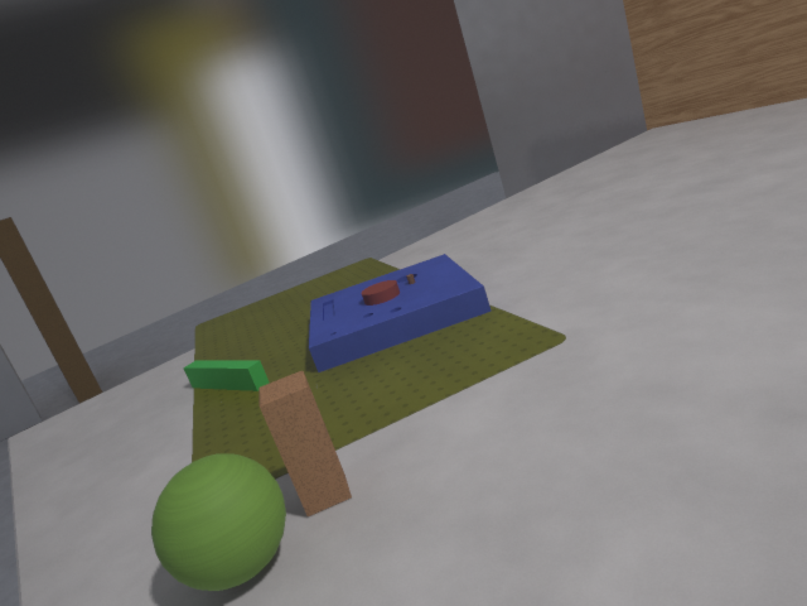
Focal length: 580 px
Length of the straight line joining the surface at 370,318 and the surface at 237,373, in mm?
118
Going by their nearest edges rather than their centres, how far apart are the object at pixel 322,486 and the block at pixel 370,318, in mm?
163
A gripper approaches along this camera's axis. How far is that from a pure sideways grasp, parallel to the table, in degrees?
17
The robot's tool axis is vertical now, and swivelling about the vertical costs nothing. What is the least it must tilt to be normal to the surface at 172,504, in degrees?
36
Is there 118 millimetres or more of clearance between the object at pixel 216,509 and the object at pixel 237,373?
Yes
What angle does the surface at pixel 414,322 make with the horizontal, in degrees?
90
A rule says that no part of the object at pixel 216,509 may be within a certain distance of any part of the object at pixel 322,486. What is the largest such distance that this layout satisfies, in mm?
9
